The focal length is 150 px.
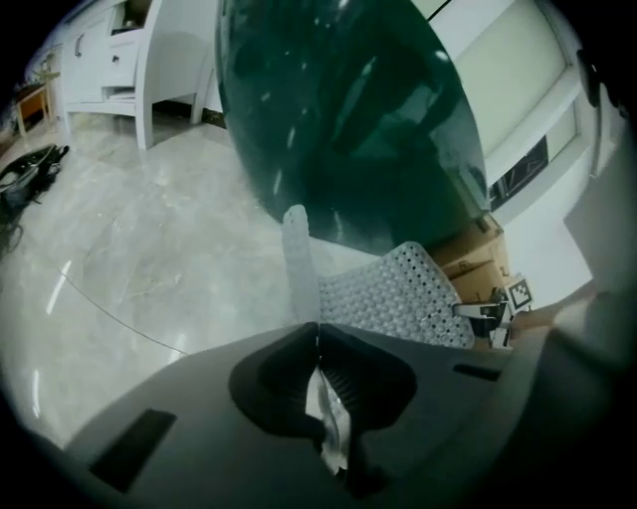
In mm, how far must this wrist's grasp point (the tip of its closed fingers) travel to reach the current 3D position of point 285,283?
313

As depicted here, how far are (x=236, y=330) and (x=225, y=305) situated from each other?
0.061 meters

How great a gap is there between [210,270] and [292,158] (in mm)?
319

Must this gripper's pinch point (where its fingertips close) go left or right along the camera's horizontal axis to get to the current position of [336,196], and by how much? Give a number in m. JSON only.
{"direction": "right", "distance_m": 0.042}

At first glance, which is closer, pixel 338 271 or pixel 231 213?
pixel 231 213

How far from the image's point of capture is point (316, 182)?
1.071ft

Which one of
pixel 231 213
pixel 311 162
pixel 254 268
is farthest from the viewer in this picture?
pixel 231 213

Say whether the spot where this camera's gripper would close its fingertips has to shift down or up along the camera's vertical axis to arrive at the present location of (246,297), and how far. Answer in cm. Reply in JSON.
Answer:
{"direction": "down", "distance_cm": 6.2}

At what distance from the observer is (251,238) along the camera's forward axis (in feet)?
1.411

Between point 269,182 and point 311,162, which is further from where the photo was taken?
point 269,182

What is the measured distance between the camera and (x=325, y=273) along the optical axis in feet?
1.667

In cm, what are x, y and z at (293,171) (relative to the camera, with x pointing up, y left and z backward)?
(17.4, 5.2, -30.7)

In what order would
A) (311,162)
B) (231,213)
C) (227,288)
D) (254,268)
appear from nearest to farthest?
(311,162)
(227,288)
(254,268)
(231,213)

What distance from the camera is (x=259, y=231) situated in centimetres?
45.8

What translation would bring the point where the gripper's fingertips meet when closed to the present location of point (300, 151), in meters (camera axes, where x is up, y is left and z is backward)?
(0.246, 0.041, -0.152)

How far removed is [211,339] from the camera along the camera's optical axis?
9.74 inches

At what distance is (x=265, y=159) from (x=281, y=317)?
0.374 m

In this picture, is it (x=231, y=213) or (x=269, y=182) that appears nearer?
(x=269, y=182)

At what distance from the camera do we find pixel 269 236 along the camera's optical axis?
0.467 m

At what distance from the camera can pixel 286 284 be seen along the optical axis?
405mm

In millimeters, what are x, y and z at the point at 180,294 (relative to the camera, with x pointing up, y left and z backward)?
(-100, 303, -259)

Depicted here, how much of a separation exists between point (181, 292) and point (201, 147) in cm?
65.4

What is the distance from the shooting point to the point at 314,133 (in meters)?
0.225

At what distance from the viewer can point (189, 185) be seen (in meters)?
0.401

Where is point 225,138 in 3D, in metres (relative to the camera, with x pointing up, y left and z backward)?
(0.581, 0.476, -0.603)

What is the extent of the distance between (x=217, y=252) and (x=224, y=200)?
20.6cm

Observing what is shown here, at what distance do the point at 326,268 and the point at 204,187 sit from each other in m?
0.521
